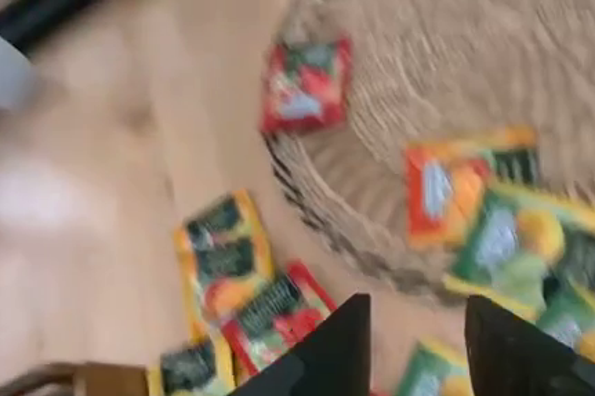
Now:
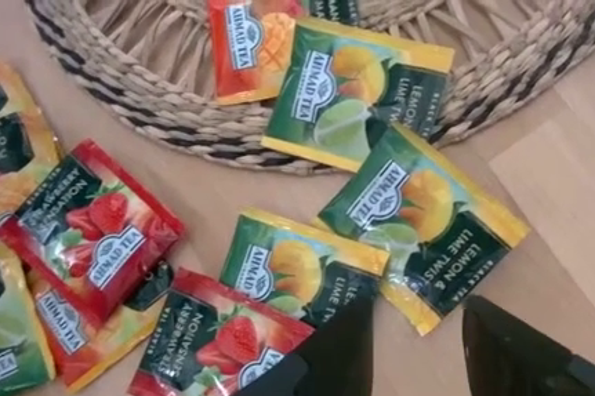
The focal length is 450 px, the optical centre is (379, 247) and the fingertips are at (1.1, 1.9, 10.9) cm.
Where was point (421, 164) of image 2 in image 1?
out of view
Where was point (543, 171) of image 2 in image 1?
out of view
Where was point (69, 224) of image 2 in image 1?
[275, 329]
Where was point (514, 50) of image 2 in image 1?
out of view
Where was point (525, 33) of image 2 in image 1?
out of view
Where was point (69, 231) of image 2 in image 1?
[275, 335]
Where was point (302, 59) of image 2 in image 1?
[489, 217]
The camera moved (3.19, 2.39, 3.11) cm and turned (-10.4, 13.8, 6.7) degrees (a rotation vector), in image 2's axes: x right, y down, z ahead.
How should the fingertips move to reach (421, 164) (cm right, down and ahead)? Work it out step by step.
Same point in image 1: out of view, so can't triangulate
Depth ≈ 20.4 cm
Right of the camera = (x − centre x) × depth / focal length = (421 − 379) × 20.4 / 450 = 1.9 cm
Down from the camera = (y − centre y) × depth / focal length = (164 − 247) × 20.4 / 450 = -3.8 cm
Offset = (right, down, depth) − fingertips = (1.9, -3.8, 20.4) − (1.1, 1.9, 10.9) = (0.8, -5.7, 9.5) cm
Between the fingers? no
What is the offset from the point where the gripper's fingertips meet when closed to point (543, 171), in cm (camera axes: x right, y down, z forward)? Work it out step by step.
Same point in image 1: out of view, so can't triangulate
Depth ≈ 20.5 cm
Right of the camera = (x − centre x) × depth / focal length = (543 − 379) × 20.5 / 450 = 7.5 cm
Down from the camera = (y − centre y) × depth / focal length = (171 − 247) × 20.5 / 450 = -3.5 cm
Offset = (right, down, depth) − fingertips = (7.5, -3.5, 20.5) − (1.1, 1.9, 10.9) = (6.4, -5.4, 9.6) cm
Between the fingers? no
